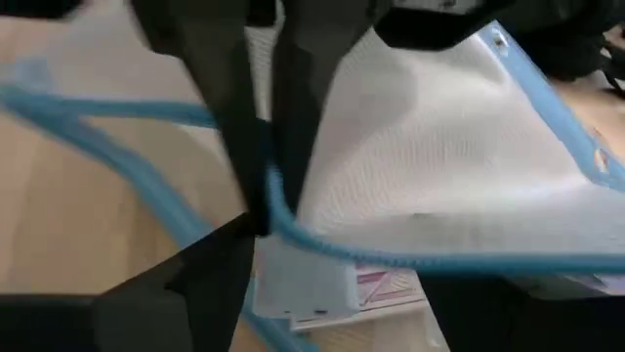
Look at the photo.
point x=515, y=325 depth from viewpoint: 6.0 cm.
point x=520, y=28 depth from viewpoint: 24.6 cm.
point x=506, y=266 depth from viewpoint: 6.8 cm.
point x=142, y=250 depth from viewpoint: 17.2 cm.
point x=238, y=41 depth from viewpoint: 8.2 cm.
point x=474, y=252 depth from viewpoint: 7.6 cm.
